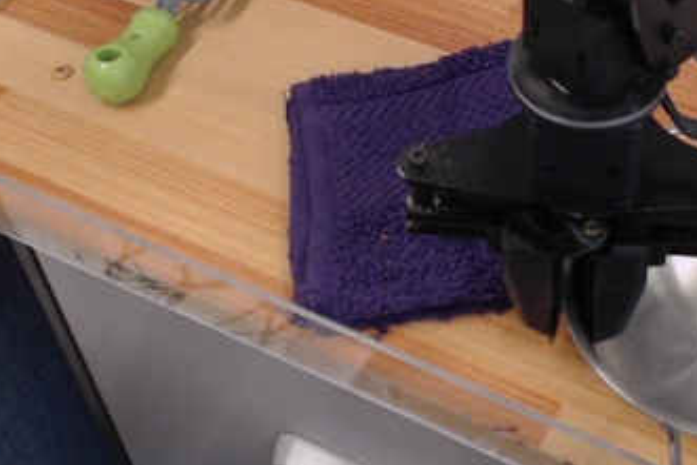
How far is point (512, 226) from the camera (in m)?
0.359
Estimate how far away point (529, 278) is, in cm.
36.9
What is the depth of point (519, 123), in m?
0.365
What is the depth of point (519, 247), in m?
0.357
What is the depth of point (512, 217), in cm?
36.0
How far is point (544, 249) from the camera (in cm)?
35.8
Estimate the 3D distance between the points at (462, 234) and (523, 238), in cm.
2.3
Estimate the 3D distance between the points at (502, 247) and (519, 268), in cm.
1.1
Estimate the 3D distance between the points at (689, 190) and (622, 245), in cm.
2.4
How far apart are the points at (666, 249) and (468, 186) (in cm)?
6.2
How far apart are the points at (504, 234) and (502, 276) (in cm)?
1.8
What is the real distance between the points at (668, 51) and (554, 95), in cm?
3.2
